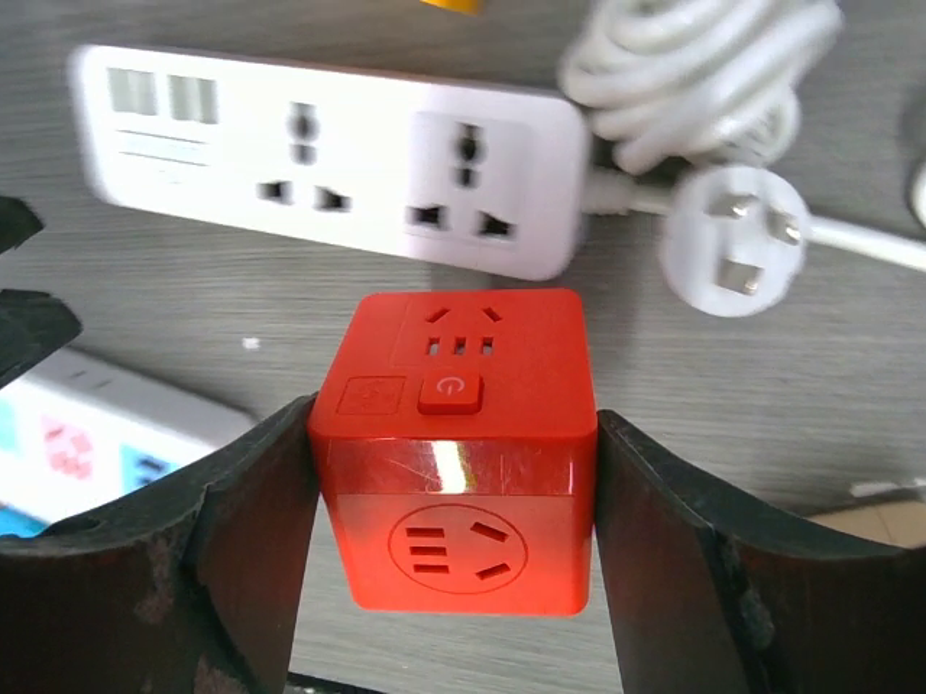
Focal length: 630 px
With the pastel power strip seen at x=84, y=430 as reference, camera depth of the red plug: closer.
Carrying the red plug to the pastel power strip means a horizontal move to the left in the frame.
